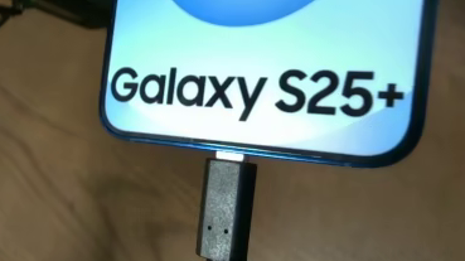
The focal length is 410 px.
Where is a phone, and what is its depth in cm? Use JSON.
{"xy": [270, 35], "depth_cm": 7.7}
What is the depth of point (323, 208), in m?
0.314
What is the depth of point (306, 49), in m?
0.074
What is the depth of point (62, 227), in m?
0.445
